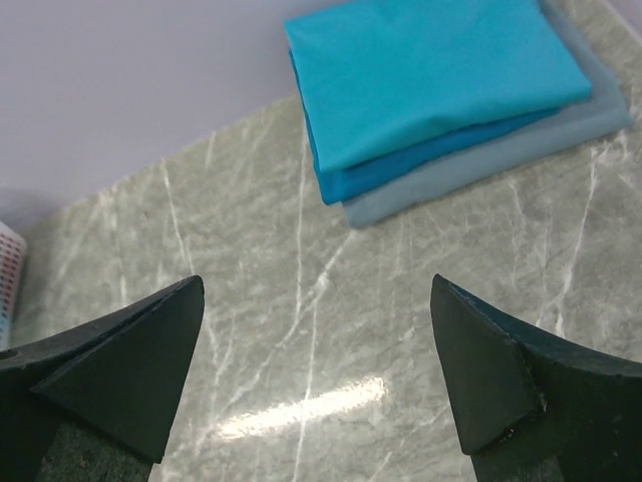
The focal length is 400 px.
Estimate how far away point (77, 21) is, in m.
0.397
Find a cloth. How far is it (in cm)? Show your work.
Position in the image: (397, 74)
Endpoints: (303, 97), (549, 27)
Apparent size = √((549 - 303)² + (97 - 27)²) = 256 px
True size ≈ 22.3 cm
Depth = focal length × true size / apparent size = 400 × 22.3 / 256 = 34.8 cm
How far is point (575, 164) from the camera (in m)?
0.358
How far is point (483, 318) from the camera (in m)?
0.100
